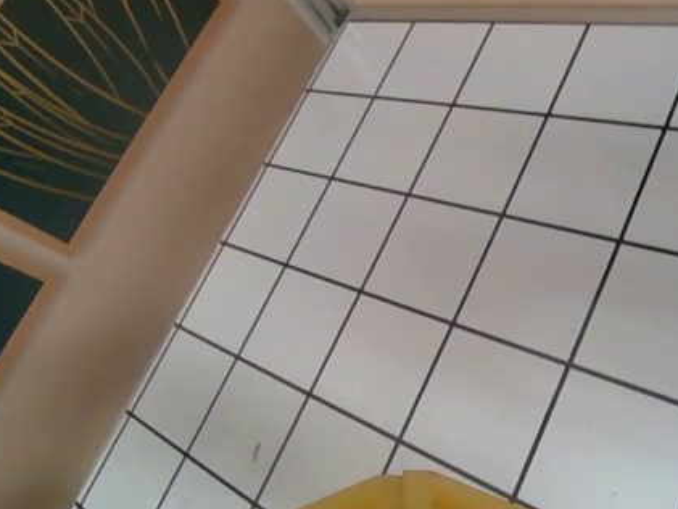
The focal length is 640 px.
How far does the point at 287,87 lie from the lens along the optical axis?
2.545ft

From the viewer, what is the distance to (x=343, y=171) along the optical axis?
25.54 inches

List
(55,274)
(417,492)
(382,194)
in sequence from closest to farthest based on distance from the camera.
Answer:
(417,492), (382,194), (55,274)

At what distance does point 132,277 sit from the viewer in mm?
709

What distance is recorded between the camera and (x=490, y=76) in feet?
1.955

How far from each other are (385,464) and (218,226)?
35.9 cm

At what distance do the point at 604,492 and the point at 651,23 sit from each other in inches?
15.17

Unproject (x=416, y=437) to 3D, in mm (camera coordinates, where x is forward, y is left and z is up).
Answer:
(477, -59, -139)

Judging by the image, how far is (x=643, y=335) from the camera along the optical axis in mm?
415

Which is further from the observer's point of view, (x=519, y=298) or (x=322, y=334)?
(x=322, y=334)

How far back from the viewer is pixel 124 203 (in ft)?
2.258

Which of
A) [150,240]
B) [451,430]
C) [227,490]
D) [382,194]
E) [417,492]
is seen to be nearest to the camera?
[417,492]

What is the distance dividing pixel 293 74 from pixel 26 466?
1.727 feet

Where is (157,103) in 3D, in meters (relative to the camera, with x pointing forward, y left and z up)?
(0.691, 0.190, 0.158)

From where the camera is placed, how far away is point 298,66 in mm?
794

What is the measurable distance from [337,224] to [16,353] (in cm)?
34.0

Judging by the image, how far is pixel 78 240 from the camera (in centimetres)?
66.4

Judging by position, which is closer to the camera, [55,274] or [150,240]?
[55,274]

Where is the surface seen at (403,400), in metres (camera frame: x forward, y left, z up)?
(0.497, -0.051, -0.115)

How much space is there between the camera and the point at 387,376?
1.689 ft

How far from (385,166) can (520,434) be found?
0.957 feet

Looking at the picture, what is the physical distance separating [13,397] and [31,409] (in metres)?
0.024

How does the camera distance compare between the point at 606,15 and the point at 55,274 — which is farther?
the point at 55,274
